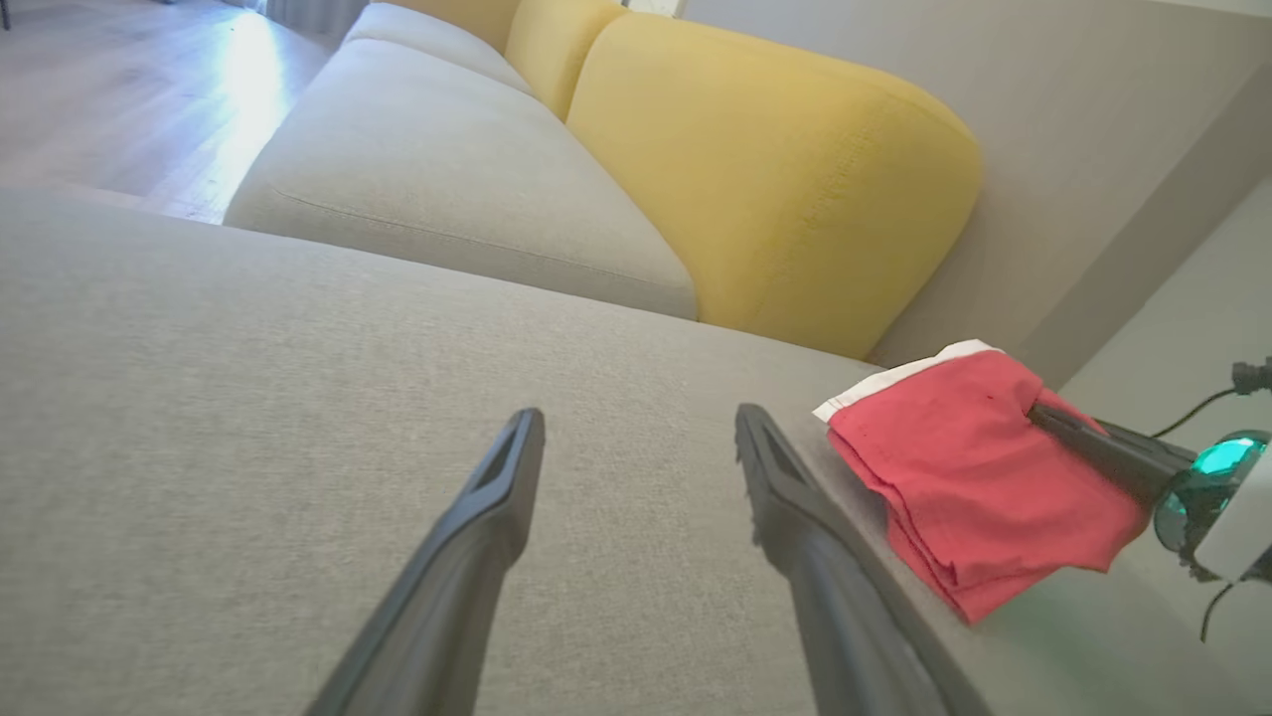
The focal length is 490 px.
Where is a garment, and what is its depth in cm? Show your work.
Position in the image: (1009, 513)
Edges: (924, 363), (1044, 576)
Apparent span = √((1044 - 924)² + (576 - 363)²) = 244 px
Physical span ≈ 14.0 cm
Depth = focal length · physical span / apparent span = 490 · 14.0 / 244 = 28.1 cm
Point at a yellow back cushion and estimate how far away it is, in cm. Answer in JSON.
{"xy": [558, 26], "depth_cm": 160.0}
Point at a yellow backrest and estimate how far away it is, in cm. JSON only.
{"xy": [792, 162], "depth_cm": 63.3}
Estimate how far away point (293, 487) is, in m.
0.179
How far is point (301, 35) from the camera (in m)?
2.511
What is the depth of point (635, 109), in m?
1.051
